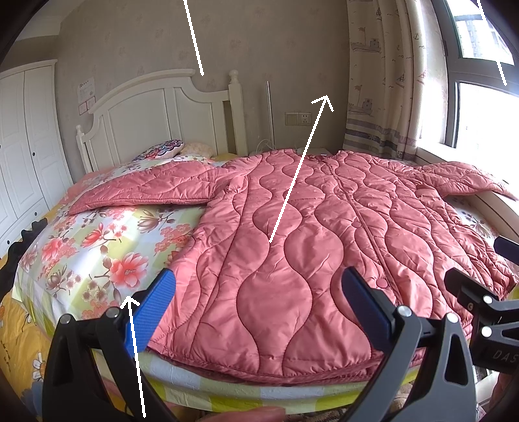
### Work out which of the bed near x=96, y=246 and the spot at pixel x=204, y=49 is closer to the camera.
The bed near x=96, y=246

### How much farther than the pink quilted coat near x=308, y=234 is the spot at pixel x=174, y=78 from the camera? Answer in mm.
747 mm

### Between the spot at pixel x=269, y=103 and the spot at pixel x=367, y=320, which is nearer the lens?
The spot at pixel x=367, y=320

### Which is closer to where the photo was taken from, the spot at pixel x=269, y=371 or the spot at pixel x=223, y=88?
The spot at pixel x=269, y=371

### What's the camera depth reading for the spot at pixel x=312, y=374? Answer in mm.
121 mm

